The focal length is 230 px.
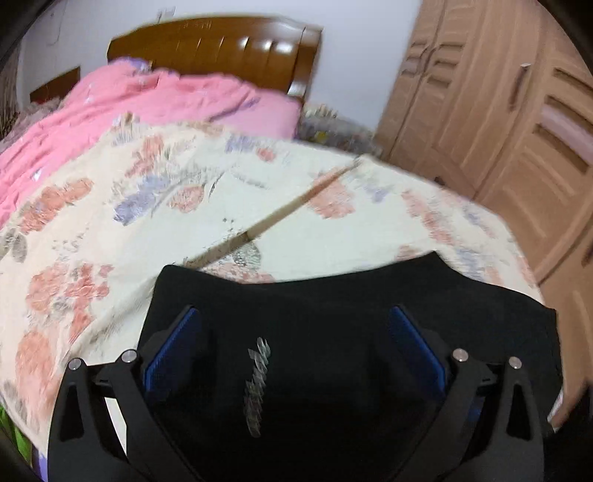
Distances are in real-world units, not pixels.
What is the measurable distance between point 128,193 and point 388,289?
35.6 centimetres

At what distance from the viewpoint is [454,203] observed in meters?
0.44

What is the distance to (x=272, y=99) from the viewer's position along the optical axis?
3.726ft

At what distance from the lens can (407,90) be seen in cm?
110.0

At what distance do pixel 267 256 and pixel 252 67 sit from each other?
5.030 feet

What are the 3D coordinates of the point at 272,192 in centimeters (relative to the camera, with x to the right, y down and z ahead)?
(-3.1, -6.9, 30.0)

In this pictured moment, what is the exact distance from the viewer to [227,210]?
26.3cm

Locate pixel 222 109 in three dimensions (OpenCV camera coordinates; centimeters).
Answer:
(-30.1, -55.4, 79.1)

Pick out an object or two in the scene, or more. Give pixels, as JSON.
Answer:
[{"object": "wardrobe", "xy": [500, 111]}]

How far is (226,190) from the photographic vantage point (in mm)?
290

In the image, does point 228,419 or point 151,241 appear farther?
point 151,241

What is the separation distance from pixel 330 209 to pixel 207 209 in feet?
0.53

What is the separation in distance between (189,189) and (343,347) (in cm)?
26.5

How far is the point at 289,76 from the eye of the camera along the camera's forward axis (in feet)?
4.01

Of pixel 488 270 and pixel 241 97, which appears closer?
pixel 488 270

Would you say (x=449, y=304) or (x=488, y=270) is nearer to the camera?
(x=449, y=304)

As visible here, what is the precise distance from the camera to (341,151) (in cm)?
134.2

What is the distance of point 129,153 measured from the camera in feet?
1.06
